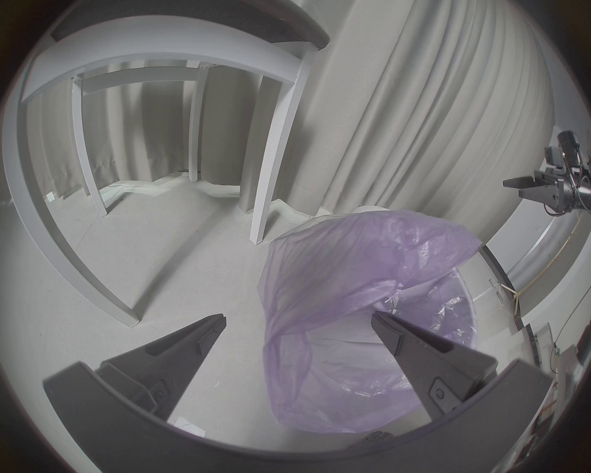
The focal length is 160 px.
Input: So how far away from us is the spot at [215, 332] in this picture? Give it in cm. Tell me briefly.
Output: 7.7 cm.
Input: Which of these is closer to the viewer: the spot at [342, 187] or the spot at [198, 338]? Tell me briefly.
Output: The spot at [198, 338], by the look of it.
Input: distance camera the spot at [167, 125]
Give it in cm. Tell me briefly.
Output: About 33.2 cm.
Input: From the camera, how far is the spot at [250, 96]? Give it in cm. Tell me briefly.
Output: 33.4 cm from the camera.
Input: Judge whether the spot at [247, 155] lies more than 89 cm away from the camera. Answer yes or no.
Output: No
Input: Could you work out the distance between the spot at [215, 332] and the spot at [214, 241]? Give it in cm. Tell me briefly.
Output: That's roughly 34.0 cm.
